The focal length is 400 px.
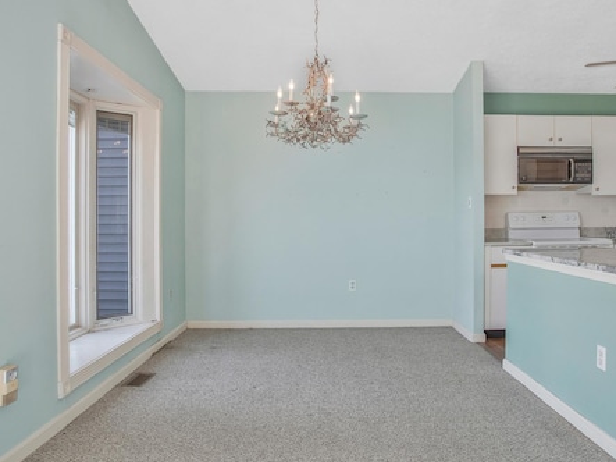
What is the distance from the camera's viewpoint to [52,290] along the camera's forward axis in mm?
2192

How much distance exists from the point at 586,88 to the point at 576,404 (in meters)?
3.42

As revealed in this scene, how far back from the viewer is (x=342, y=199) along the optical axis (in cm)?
423

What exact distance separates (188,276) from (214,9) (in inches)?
101

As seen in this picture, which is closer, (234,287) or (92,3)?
(92,3)

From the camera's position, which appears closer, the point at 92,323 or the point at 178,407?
the point at 178,407

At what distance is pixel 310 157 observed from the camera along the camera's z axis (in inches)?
165

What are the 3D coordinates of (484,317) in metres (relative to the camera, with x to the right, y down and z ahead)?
(1.68, 0.82, 3.88)

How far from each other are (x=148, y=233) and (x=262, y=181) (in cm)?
125

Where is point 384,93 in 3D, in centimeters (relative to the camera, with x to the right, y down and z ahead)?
(81, -146, 419)

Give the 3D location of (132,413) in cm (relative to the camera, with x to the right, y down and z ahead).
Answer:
(-104, 108, 246)

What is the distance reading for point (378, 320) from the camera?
430cm

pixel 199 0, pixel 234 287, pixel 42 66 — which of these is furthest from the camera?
pixel 234 287

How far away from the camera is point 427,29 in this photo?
3302mm

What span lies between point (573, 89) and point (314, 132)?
3229mm

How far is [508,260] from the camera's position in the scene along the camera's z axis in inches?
118

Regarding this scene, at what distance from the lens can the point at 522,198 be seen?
4.39 metres

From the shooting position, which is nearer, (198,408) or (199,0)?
(198,408)

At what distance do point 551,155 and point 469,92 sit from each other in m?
1.12

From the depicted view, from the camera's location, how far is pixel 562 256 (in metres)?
2.40

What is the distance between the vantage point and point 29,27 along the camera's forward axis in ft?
6.36

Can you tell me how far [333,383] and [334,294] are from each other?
148cm

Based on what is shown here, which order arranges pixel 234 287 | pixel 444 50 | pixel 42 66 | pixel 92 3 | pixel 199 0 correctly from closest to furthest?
pixel 42 66 < pixel 92 3 < pixel 199 0 < pixel 444 50 < pixel 234 287
